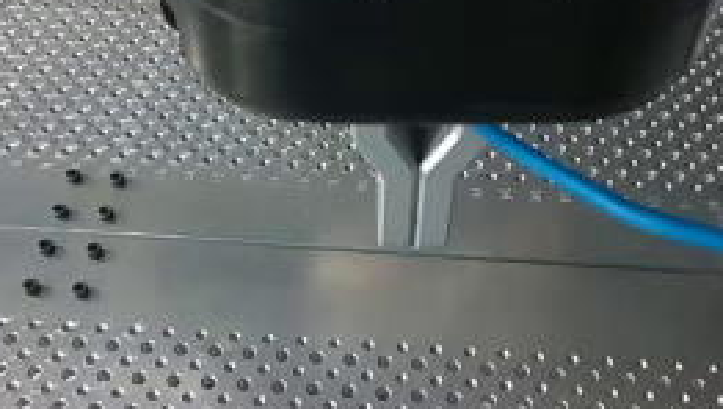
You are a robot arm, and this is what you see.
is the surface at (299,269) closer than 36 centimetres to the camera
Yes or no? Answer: no
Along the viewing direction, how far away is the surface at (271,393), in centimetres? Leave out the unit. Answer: 47.8
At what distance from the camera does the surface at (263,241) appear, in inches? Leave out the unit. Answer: 21.4
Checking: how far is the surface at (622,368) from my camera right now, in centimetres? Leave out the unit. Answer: 49.5
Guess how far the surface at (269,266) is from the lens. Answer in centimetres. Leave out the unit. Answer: 53.2
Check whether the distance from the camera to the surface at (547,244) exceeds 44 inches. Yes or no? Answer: no
